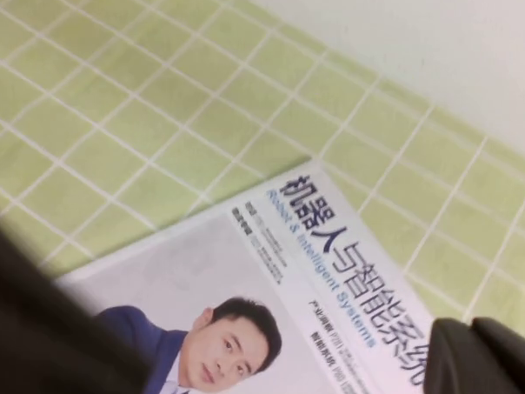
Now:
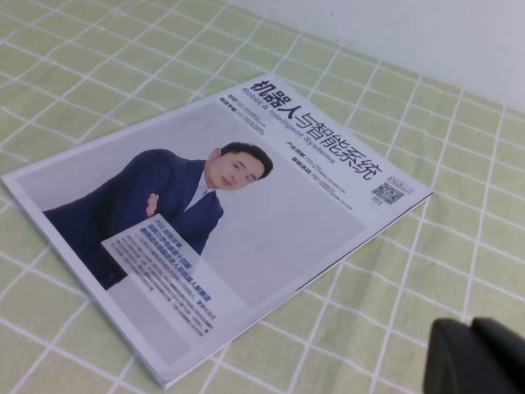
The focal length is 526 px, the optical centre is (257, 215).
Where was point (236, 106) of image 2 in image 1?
[253, 225]
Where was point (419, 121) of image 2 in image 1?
[521, 264]
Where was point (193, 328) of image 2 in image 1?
out of view
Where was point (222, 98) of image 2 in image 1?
[235, 209]
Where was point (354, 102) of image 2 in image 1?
[429, 220]
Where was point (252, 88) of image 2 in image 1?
[282, 190]
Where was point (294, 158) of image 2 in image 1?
[315, 334]
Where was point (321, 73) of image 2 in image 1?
[390, 162]
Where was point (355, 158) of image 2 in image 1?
[406, 340]
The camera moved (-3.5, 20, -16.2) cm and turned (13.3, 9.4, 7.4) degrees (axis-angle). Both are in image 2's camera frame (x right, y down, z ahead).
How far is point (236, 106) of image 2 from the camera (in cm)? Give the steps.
Match in image 1: (253, 225)
Lens distortion: small
With the camera's turn undone = (253, 225) rotated by (-13.3, -9.4, -7.4) degrees = (174, 357)
Parallax in y = 357 - 106 = 251 px
Pixels from centre = 357 - 215 = 142 px
Depth = (focal length * move down - pixels from centre * move ahead) / parallax = (526 * 20 - 142 * (-16.2)) / 251 = (10520 - (-2300.4)) / 251 = 12820.4 / 251 = 51.1 cm
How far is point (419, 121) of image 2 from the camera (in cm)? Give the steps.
Match in image 1: (521, 264)
Lens distortion: small
With the camera's turn undone = (521, 264) rotated by (-13.3, -9.4, -7.4) degrees = (440, 355)
Parallax in y = 355 - 121 = 234 px
Pixels from centre = 355 - 215 = 140 px
Depth = (focal length * move down - pixels from centre * move ahead) / parallax = (526 * 20 - 140 * (-16.2)) / 234 = (10520 - (-2268)) / 234 = 12788 / 234 = 54.6 cm
